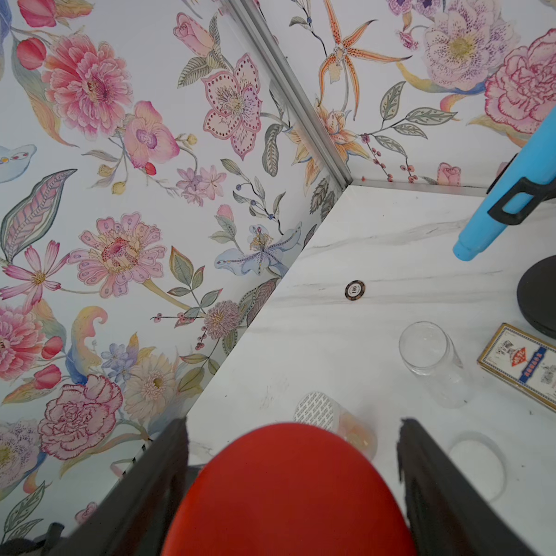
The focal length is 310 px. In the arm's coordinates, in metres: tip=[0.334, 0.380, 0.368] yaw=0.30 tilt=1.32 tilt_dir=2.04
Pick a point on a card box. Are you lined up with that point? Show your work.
Card box: pixel (533, 369)
Going straight down, the gripper lands at: (295, 443)
Offset right in the image ≈ 0.103 m
Offset up in the image ≈ 0.146 m
Image right, in the arm's axes = (cos(yaw), sin(yaw)) = (cos(0.30), sin(0.30)) = (0.955, 0.296)
Image up, in the arm's axes = (-sin(yaw), cos(yaw)) = (-0.296, 0.955)
Move = offset right × image right + offset up × image up = 0.103 × (0.955, 0.296) + 0.146 × (-0.296, 0.955) = (0.055, 0.170) m
Goal = tip + move = (0.334, 0.380) + (0.055, 0.170) = (0.389, 0.550) m
Distance to move = √(0.055² + 0.170²) = 0.179 m
Lined up (within 0.02 m)? 0.179 ≥ 0.02, so no
